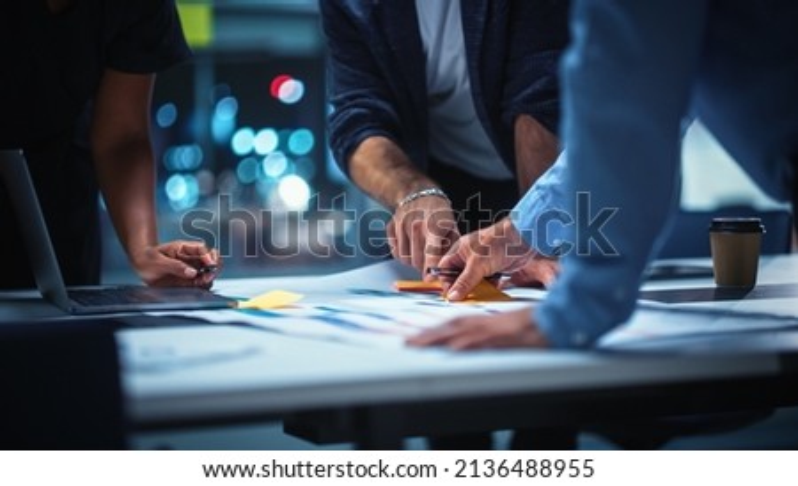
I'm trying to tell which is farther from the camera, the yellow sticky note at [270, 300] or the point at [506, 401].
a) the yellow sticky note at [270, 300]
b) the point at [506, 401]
a

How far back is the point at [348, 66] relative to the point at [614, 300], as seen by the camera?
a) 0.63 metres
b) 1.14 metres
b

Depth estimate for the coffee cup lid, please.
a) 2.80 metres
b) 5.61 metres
a

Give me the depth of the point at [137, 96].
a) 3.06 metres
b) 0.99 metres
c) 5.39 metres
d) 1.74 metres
a

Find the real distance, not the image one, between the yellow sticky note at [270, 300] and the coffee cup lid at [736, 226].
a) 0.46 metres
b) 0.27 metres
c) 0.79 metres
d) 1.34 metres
c

